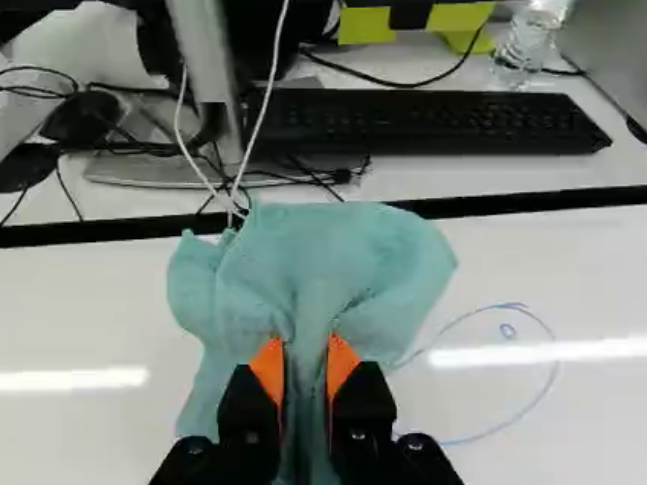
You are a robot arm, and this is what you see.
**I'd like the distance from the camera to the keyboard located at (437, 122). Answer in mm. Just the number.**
471

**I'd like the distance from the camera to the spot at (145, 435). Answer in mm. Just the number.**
262

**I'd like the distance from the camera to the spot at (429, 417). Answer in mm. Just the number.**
284

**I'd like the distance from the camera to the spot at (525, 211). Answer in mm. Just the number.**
443

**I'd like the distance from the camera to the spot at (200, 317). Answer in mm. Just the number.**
186

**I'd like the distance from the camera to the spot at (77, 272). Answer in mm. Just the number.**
353

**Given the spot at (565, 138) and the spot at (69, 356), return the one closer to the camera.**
spot at (69, 356)

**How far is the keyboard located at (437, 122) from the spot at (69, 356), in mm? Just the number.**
467

